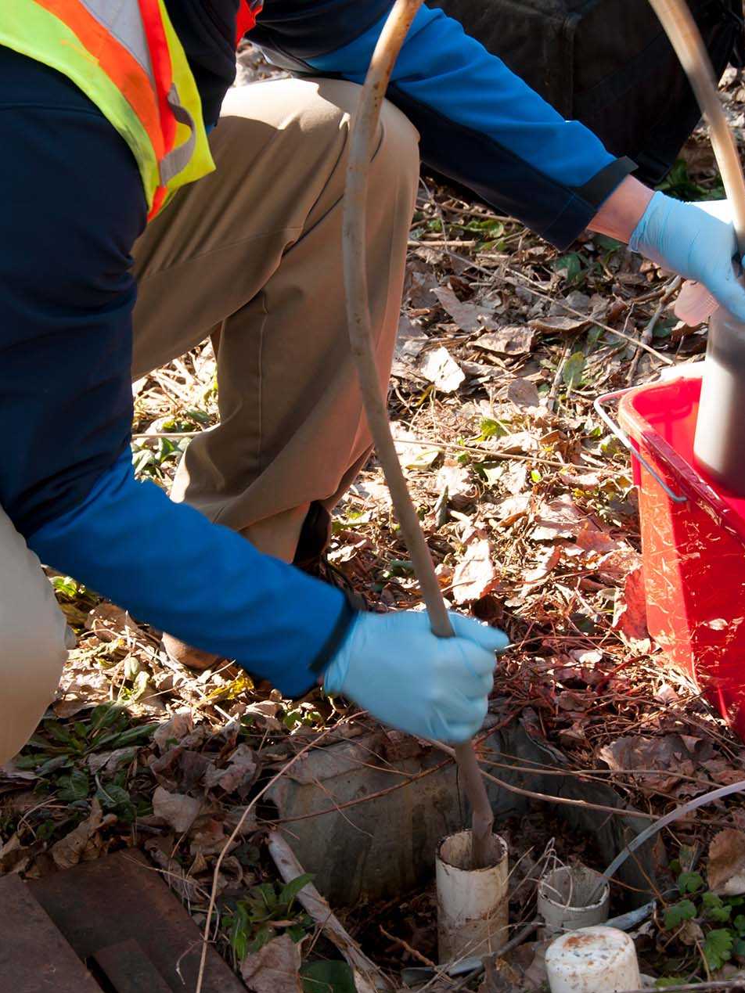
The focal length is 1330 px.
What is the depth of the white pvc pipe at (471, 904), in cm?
196.0
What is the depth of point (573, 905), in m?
1.963
